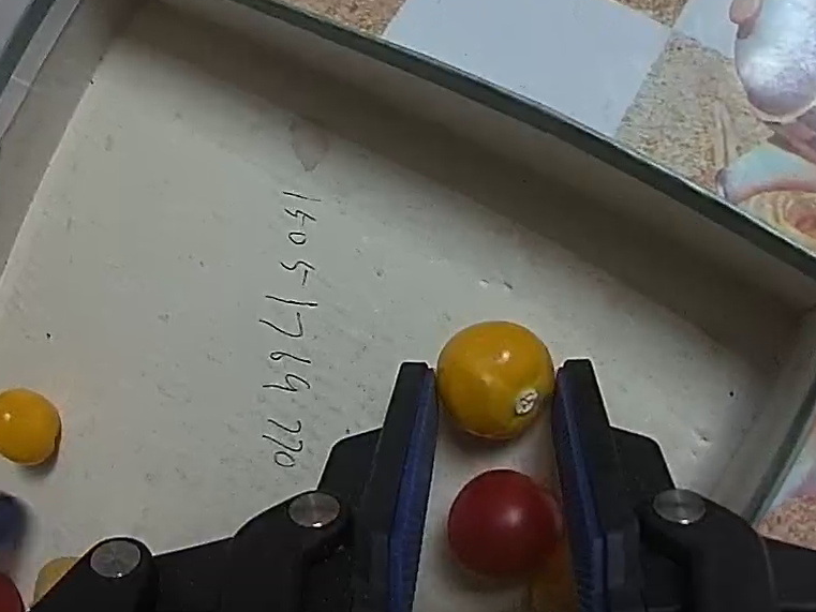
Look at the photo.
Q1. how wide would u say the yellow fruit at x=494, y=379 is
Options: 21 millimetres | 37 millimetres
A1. 21 millimetres

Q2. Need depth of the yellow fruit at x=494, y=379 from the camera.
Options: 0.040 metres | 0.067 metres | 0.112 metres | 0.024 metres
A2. 0.112 metres

